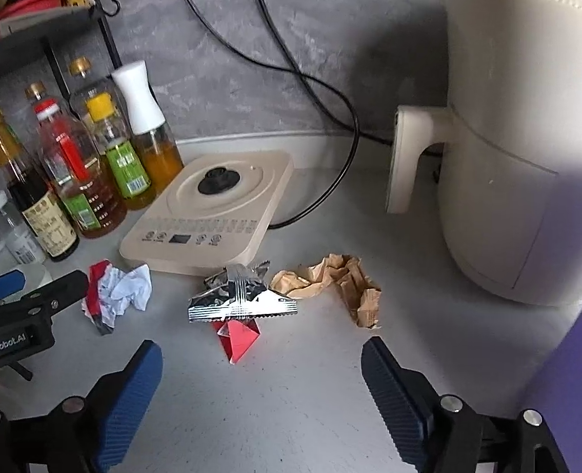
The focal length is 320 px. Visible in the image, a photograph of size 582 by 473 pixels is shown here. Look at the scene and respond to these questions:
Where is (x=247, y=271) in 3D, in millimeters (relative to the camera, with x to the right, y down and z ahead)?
(-34, 28, 248)

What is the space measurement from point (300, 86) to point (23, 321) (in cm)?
39.3

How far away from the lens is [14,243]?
0.338 metres

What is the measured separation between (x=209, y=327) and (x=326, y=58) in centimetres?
33.9

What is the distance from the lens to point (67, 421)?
54mm

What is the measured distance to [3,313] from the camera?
0.334ft

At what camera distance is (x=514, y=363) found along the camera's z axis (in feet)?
0.628

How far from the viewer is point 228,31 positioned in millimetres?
346

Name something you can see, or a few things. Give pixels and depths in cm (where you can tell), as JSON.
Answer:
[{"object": "air fryer", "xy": [533, 136]}, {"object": "brown paper", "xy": [333, 285], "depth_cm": 28.2}, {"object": "foil packet", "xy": [240, 308], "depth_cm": 21.7}, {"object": "crumpled wrapper", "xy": [120, 293], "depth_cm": 26.5}]

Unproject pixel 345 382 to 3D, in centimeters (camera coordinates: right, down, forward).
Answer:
(4.2, 10.6, 21.2)

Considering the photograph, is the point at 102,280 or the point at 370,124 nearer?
the point at 102,280

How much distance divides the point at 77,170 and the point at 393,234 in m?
0.398

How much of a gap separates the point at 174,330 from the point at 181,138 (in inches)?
13.33

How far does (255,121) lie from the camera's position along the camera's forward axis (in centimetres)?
43.5

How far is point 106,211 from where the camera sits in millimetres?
397

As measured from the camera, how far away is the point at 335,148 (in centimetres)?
42.0

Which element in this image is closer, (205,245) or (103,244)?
(205,245)

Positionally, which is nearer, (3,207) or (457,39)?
(457,39)
